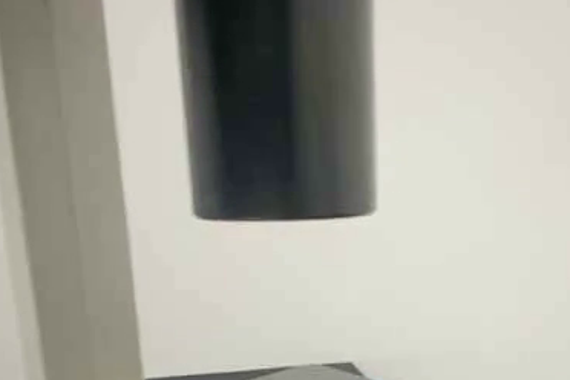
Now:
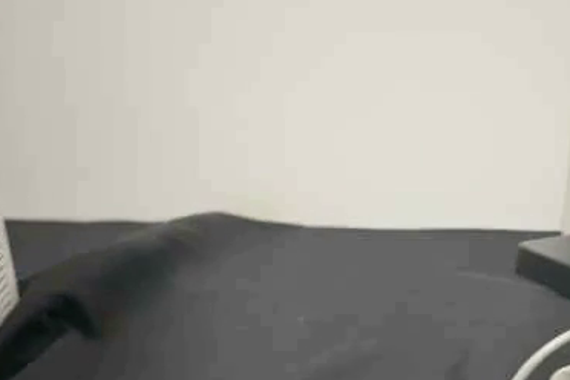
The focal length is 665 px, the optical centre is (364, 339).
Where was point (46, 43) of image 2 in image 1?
out of view
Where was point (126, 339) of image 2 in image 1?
out of view
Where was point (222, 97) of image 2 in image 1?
out of view
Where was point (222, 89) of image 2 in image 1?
out of view
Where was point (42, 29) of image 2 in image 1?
out of view
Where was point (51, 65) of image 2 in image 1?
out of view
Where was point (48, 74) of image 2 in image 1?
out of view
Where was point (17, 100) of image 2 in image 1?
out of view
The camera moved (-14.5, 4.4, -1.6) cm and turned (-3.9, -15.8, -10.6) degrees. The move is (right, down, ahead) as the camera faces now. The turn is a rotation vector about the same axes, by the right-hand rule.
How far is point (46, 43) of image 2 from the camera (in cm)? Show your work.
Match in image 1: out of view, so can't triangulate
Depth by eye ≈ 81.8 cm
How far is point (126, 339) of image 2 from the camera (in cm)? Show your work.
Match in image 1: out of view, so can't triangulate
Depth by eye ≈ 53.5 cm
